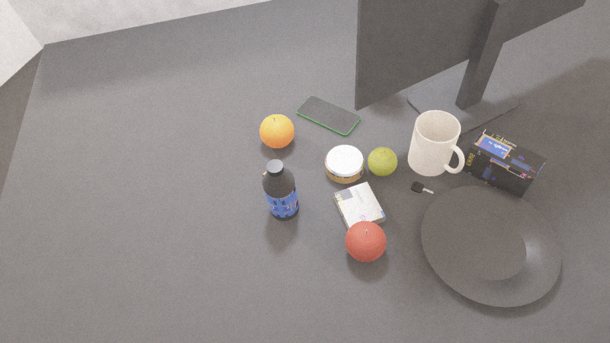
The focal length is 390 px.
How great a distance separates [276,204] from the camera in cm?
74.8

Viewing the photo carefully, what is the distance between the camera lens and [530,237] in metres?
0.73

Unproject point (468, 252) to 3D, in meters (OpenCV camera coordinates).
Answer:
(0.302, 0.150, 0.727)

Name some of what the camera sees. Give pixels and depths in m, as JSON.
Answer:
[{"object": "monitor", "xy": [439, 44], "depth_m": 0.743}, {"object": "mug", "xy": [432, 152], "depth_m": 0.770}, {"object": "phone", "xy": [329, 116], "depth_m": 0.946}, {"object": "bottle", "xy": [280, 191], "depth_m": 0.714}]

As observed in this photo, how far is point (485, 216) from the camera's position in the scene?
766mm

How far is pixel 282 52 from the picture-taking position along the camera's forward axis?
1.11 meters

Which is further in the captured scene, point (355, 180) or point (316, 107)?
point (316, 107)

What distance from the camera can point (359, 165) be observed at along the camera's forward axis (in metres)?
0.82

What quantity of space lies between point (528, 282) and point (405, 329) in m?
0.23

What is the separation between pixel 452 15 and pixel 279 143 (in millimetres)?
419

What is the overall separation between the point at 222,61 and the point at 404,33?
59.7 centimetres

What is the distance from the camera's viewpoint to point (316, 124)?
37.19 inches

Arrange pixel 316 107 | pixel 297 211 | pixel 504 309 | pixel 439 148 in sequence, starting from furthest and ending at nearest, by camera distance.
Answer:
pixel 316 107
pixel 297 211
pixel 439 148
pixel 504 309

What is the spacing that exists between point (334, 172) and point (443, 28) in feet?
1.11

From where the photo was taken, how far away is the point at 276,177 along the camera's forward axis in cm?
70.2

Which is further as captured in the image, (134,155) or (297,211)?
(134,155)

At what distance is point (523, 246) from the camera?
726 millimetres

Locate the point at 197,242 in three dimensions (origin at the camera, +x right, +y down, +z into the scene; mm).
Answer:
(-214, 142, 788)
